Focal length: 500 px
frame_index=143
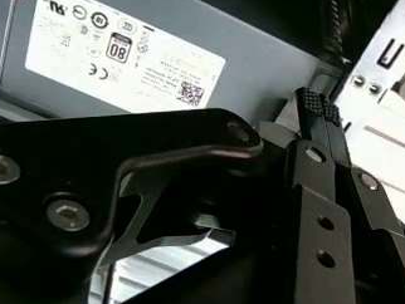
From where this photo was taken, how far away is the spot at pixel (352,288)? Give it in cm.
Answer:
7.7 cm.
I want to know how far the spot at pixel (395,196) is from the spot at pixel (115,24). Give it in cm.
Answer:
30.5 cm.
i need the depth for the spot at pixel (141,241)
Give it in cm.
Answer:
10.9 cm.
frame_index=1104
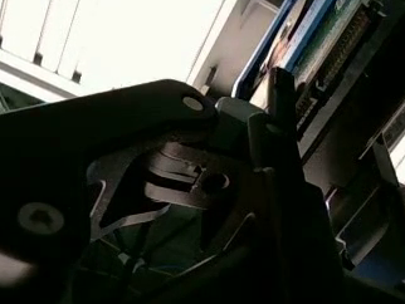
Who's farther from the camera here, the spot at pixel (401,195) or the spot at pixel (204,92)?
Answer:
The spot at pixel (204,92).
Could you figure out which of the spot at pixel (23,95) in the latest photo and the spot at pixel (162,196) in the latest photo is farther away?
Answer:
The spot at pixel (23,95) in the latest photo.
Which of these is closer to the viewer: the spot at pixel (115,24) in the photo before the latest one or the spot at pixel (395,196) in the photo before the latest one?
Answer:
The spot at pixel (115,24) in the photo before the latest one.
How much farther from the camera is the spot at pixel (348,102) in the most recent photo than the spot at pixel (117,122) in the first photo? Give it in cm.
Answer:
2.4 cm.
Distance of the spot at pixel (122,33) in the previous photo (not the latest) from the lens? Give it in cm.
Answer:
20.9 cm.
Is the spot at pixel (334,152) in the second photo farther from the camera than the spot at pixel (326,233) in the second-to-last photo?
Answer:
Yes.
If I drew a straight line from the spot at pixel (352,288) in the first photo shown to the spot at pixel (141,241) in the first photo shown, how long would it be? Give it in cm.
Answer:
4.8 cm.
